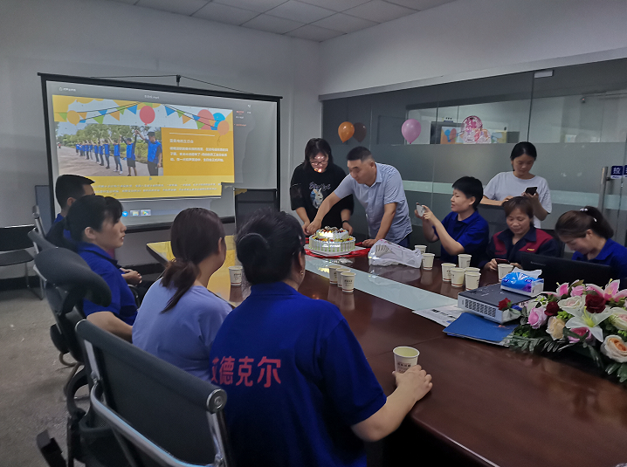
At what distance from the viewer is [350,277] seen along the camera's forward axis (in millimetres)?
2083

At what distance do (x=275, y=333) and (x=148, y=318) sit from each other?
1.86 feet

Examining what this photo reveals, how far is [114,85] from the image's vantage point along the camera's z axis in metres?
4.48

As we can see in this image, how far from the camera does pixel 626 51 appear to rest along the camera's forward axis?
3.22 meters

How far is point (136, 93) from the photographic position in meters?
4.72

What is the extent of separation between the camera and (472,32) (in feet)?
13.8

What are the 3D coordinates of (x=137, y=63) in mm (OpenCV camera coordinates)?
(-1958, -1894, 4830)

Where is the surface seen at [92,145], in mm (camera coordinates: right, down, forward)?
(-2301, -917, 4514)

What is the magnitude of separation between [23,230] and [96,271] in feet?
9.13

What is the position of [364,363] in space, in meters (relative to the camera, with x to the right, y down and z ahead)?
(0.11, 0.29, 0.97)

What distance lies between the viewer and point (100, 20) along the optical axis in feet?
14.9

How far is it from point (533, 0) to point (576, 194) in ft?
5.60

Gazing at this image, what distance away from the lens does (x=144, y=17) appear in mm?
4776

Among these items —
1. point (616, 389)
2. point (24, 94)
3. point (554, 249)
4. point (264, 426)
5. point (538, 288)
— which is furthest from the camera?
point (24, 94)

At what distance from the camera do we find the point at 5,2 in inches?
160

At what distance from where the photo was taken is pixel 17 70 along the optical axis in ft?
13.9

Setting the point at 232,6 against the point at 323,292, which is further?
the point at 232,6

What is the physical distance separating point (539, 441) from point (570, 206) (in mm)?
3189

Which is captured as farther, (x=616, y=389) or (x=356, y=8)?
(x=356, y=8)

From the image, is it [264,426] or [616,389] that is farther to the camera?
[616,389]

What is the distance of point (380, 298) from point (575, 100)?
2747mm

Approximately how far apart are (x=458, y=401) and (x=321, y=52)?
19.1 feet

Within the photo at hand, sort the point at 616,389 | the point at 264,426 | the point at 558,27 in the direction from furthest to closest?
the point at 558,27 → the point at 616,389 → the point at 264,426
